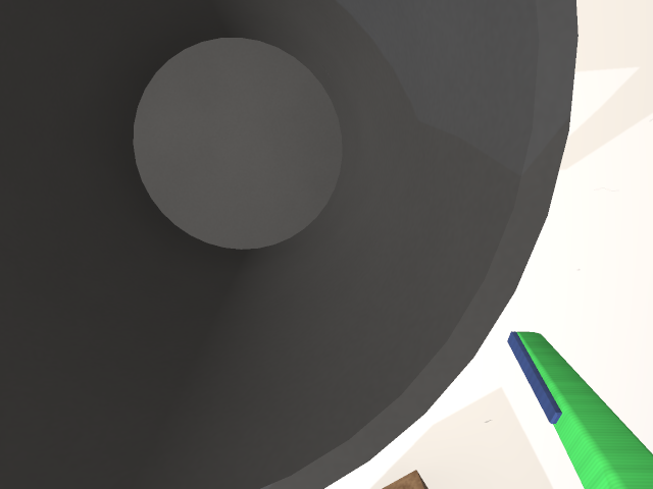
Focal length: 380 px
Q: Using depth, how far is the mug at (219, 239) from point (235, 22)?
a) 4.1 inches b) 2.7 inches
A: b) 2.7 inches
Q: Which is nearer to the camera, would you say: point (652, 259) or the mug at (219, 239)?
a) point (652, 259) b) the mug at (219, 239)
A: b) the mug at (219, 239)
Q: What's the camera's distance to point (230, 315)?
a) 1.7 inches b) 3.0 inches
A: b) 3.0 inches
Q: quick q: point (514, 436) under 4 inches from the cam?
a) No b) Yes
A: a) No
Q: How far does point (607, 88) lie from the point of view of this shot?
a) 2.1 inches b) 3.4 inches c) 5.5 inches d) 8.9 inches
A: c) 5.5 inches
